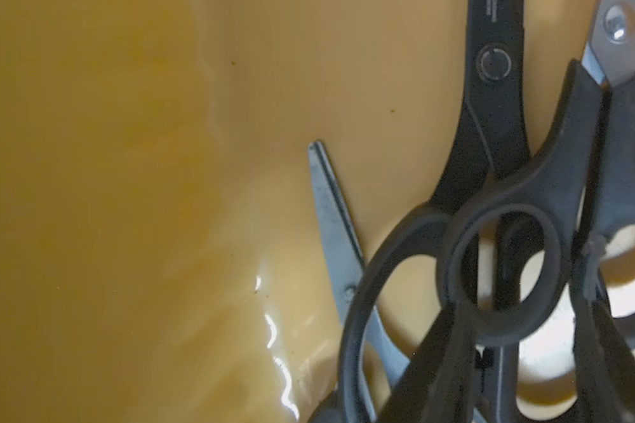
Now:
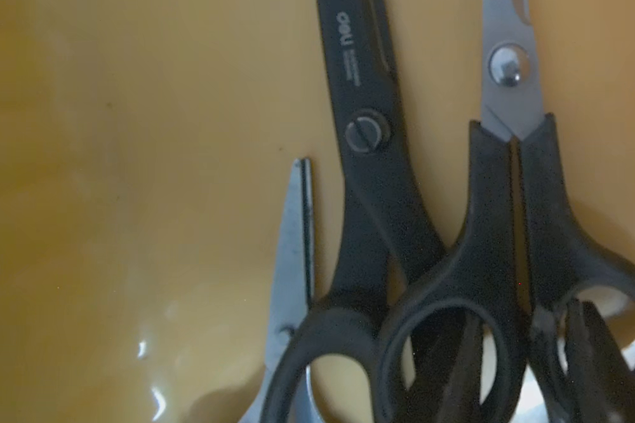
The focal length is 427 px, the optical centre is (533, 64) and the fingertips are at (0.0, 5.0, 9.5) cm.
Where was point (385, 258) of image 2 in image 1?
[485, 170]
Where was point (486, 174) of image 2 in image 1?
[580, 105]
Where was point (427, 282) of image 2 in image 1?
[510, 184]
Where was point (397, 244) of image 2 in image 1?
[496, 163]
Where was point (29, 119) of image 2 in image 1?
[171, 71]
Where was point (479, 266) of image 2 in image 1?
[555, 183]
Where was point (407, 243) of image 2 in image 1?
[504, 165]
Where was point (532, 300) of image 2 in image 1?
[596, 224]
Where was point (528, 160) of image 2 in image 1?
[615, 104]
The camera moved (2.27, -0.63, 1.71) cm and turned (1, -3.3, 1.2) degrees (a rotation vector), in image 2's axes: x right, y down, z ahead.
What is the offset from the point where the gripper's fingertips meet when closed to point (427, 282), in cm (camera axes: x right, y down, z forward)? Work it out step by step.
In image 1: (510, 184)
Lens distortion: small
Without the rotation = (510, 184) rotated by (-1, 3.3, -1.2) degrees = (537, 192)
Parallax in x = 537 - 427 = 110 px
Pixels from centre = 537 - 533 = 4 px
Depth = (focal length * move right - pixels from centre * move ahead) / parallax = (427 * 2.27 - 4 * 1.71) / 110 = (969.29 - 6.84) / 110 = 962.45 / 110 = 8.7 cm
Right of the camera ~ -2.2 cm
Down from the camera ~ 4.2 cm
From the fingertips = (right, down, depth) - fingertips = (-2.2, 4.2, 8.7) - (0.0, 5.0, 9.5) = (-2.2, -0.8, -0.8) cm
If I closed now, would that point be between the fingertips? maybe
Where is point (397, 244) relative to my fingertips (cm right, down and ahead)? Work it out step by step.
In image 1: (496, 163)
Lens distortion: small
Without the rotation = (496, 163) rotated by (-1, 3.3, -1.2) degrees = (523, 171)
Parallax in x = 523 - 397 = 126 px
Pixels from centre = 523 - 533 = -10 px
Depth = (focal length * move right - pixels from centre * move ahead) / parallax = (427 * 2.27 - (-10) * 1.71) / 126 = (969.29 - (-17.1)) / 126 = 986.39 / 126 = 7.8 cm
Right of the camera ~ -2.5 cm
Down from the camera ~ 3.1 cm
From the fingertips = (right, down, depth) - fingertips = (-2.5, 3.1, 7.8) - (0.0, 5.0, 9.5) = (-2.5, -1.9, -1.7) cm
If I closed now, would that point be between the fingertips? no
